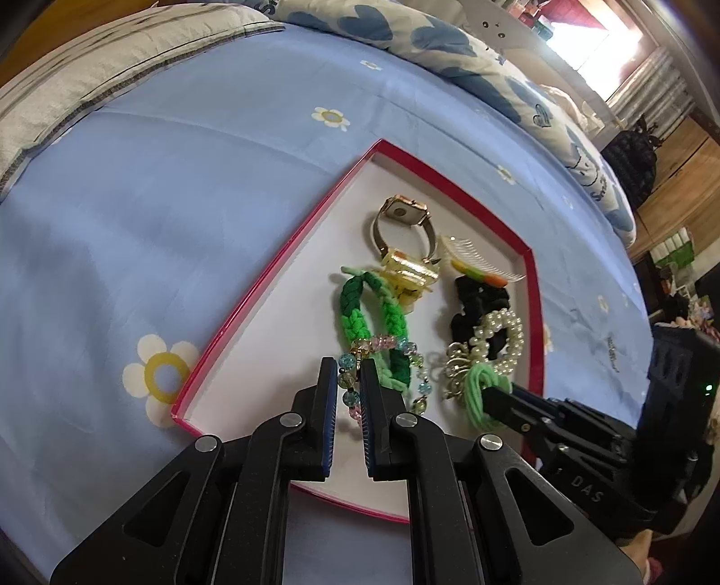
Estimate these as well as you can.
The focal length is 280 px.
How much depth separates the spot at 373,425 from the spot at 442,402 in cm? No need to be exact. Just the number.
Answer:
8
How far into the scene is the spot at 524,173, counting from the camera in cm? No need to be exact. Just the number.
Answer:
45
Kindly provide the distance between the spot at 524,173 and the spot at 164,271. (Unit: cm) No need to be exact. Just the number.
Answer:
61
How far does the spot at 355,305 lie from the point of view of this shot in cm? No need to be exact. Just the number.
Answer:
16
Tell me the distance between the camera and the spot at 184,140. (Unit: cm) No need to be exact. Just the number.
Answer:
19
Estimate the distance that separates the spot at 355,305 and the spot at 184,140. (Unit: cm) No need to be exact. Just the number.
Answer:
21
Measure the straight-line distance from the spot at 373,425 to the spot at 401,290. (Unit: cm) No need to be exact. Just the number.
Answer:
11
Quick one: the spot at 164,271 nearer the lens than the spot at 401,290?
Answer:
Yep.
